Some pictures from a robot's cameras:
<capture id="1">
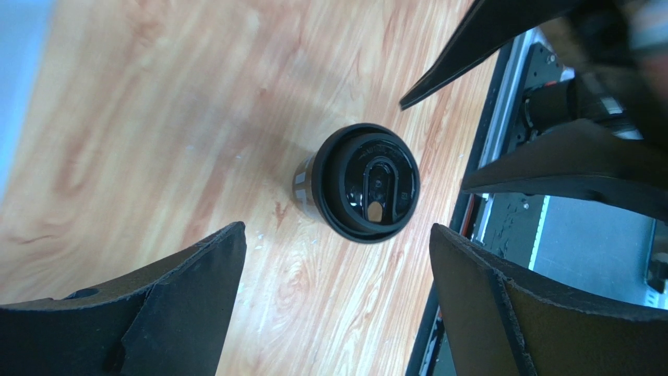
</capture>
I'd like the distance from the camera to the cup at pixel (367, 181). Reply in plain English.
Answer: Approximately 23.4 cm.
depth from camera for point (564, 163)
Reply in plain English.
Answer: It's about 16.3 cm away.
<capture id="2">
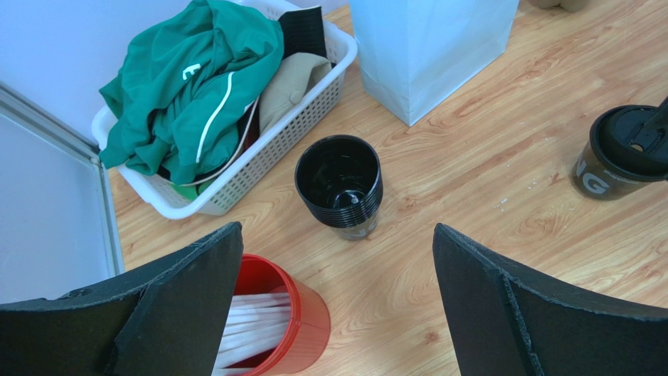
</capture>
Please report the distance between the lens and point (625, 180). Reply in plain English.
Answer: 35.3 cm or so.
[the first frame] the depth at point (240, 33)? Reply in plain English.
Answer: About 30.2 cm.
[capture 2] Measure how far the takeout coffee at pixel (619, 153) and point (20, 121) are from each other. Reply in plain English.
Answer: The distance is about 82.5 cm.
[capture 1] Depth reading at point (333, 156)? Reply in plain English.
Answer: Maybe 23.1 cm.
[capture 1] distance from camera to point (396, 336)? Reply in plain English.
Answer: Roughly 37.4 cm.
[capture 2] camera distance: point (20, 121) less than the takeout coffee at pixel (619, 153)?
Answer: No.
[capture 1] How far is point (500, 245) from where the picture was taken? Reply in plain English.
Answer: Depth: 44.5 cm.
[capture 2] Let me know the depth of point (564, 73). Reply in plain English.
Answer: It's about 51.2 cm away.
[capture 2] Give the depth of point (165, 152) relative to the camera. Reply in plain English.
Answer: I'd estimate 42.5 cm.
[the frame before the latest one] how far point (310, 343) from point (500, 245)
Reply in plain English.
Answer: About 27.9 cm, straight-line.
